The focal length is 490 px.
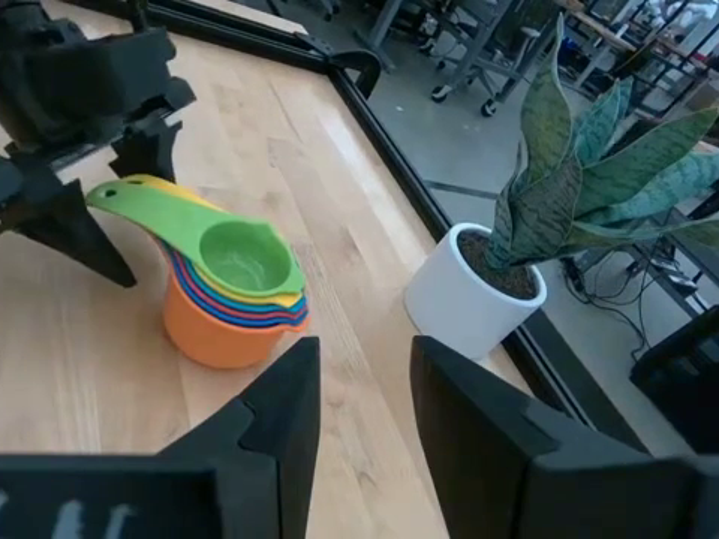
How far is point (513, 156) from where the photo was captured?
3362mm

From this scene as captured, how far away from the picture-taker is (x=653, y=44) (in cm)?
405.9

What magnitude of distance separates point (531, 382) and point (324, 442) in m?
0.21

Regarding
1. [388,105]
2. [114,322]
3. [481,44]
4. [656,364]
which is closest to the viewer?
[114,322]

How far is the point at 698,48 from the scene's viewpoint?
403.8 centimetres

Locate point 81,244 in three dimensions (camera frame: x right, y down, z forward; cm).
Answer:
(-15.2, -1.3, 25.1)

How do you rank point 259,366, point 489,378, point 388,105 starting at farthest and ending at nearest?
point 388,105 → point 259,366 → point 489,378

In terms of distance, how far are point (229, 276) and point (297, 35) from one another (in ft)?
1.81

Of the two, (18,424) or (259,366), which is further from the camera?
(259,366)

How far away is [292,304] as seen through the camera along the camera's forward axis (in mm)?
270

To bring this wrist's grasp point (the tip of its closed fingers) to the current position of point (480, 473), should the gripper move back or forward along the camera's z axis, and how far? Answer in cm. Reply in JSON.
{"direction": "back", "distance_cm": 3.7}

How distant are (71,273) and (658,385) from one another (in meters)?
2.38

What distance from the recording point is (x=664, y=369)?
211.9 centimetres

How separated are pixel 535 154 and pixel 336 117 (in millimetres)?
348

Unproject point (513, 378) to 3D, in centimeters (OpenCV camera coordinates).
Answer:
(12.8, 9.2, 42.2)

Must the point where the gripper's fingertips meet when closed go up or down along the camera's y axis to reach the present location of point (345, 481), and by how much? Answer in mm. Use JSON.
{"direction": "down", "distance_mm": 104}

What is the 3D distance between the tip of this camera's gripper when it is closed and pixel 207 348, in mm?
185

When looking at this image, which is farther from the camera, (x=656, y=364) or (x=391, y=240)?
(x=656, y=364)

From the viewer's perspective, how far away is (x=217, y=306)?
9.98 inches

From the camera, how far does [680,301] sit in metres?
2.52

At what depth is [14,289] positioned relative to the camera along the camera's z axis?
25.7 cm

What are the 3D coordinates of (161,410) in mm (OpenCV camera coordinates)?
(-108, 77, 254)

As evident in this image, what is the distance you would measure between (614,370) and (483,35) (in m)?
2.33

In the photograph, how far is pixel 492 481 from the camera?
0.07 metres

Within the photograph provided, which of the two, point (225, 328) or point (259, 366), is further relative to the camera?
point (259, 366)

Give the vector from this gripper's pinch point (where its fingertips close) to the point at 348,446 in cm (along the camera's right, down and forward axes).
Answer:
(-0.8, 9.0, 18.9)

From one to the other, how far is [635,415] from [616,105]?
200.9cm
